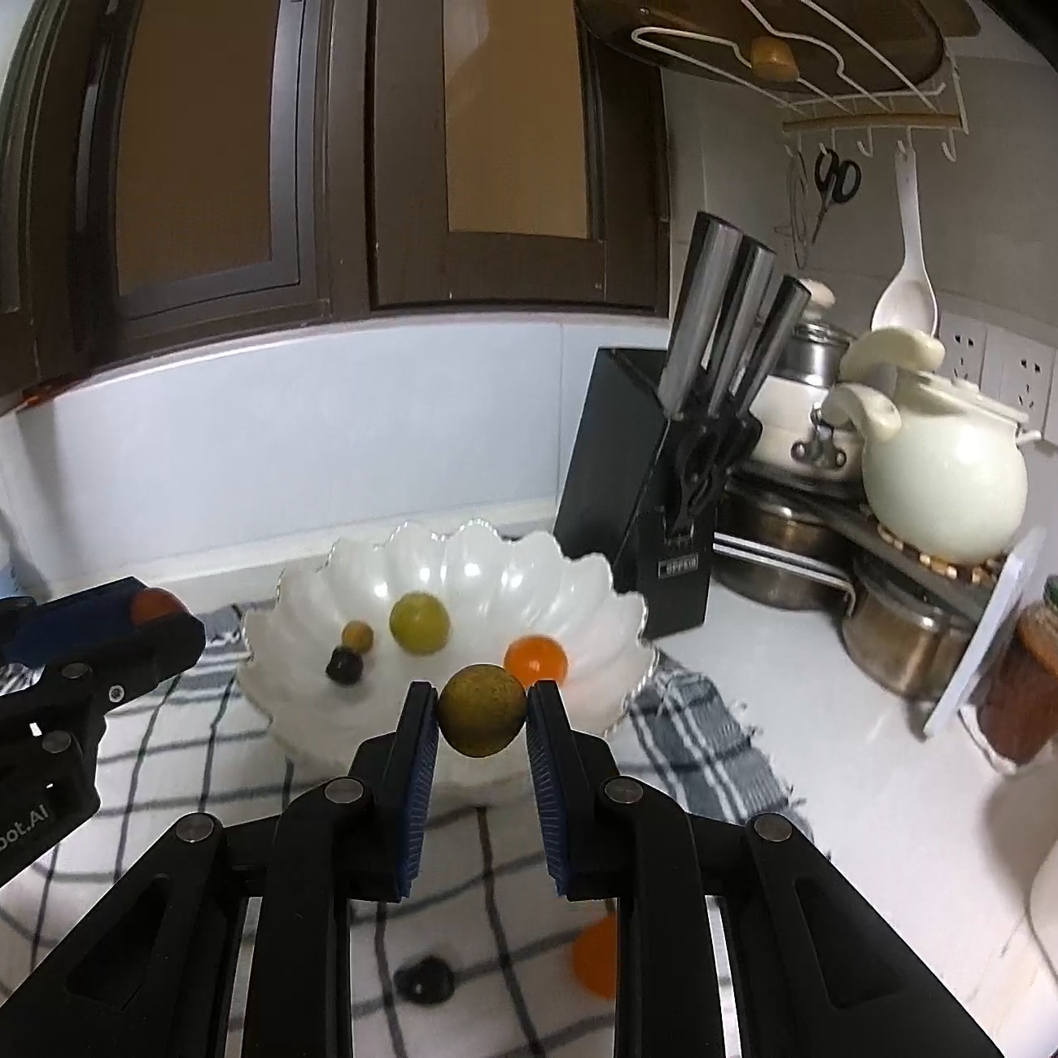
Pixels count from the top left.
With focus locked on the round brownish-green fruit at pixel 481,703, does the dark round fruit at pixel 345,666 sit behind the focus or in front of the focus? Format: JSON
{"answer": "behind the focus"}
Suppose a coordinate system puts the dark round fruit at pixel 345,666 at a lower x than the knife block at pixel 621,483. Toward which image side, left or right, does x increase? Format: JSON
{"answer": "right"}
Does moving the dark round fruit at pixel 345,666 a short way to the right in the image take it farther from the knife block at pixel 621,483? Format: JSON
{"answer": "no"}
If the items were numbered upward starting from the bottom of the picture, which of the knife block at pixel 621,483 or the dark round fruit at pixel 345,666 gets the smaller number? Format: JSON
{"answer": "the dark round fruit"}
